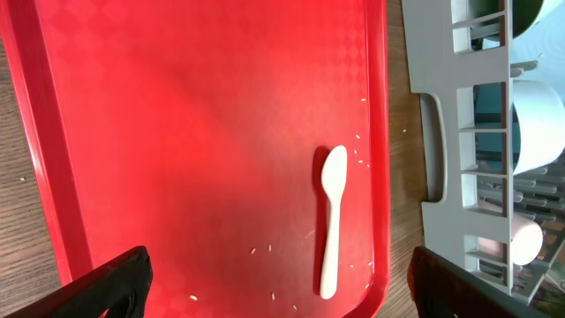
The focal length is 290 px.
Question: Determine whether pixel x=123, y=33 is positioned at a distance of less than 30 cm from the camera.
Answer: yes

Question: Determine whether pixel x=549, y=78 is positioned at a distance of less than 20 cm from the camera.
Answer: no

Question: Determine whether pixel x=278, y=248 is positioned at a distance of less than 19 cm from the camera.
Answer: no

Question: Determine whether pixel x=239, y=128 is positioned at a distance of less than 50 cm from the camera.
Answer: yes

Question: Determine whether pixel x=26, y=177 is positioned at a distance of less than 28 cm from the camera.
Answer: yes

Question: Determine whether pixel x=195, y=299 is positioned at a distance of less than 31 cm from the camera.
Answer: yes

